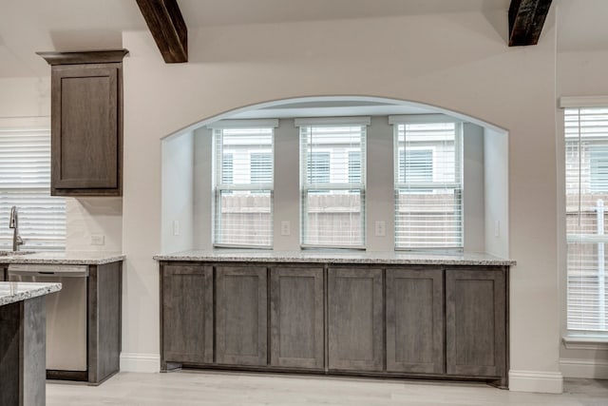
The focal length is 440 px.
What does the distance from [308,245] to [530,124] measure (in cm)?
213

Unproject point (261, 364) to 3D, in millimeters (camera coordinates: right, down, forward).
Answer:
(-331, 1264, 3447)

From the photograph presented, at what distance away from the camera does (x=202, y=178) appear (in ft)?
14.1

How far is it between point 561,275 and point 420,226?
1.19 m

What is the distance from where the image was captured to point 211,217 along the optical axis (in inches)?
168

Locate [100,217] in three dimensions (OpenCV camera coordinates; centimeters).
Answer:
(-183, 13, 395)

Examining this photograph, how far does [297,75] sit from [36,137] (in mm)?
2664

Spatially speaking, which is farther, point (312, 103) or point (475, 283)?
point (312, 103)

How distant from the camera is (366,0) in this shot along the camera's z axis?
325 cm

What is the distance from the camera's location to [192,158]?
4270mm

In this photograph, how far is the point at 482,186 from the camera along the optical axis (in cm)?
390

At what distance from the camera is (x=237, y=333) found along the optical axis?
347 cm

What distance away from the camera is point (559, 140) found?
11.8 ft

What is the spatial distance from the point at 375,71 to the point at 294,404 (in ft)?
8.13

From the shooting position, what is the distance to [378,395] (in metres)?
3.12

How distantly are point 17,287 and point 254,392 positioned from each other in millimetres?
1790

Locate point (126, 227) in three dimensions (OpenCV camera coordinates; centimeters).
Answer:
(-146, 20, 363)

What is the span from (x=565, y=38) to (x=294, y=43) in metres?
2.12

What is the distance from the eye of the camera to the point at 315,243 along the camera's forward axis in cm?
420

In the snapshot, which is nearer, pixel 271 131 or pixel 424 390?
pixel 424 390
